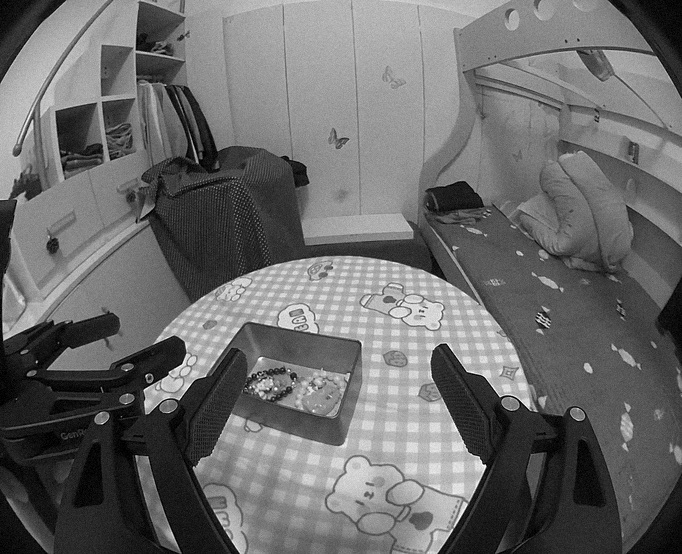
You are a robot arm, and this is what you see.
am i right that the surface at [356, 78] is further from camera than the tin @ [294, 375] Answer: yep
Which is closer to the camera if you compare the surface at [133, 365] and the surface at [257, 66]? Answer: surface at [133, 365]
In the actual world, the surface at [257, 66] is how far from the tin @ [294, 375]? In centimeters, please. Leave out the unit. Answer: 164.8
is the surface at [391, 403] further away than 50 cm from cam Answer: nope
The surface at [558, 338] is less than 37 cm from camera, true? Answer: nope
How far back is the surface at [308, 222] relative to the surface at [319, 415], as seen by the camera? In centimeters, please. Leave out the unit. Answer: 142.9
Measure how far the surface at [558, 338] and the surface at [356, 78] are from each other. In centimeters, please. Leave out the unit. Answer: 158.3
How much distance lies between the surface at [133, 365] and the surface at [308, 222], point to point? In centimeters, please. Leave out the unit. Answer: 159.1
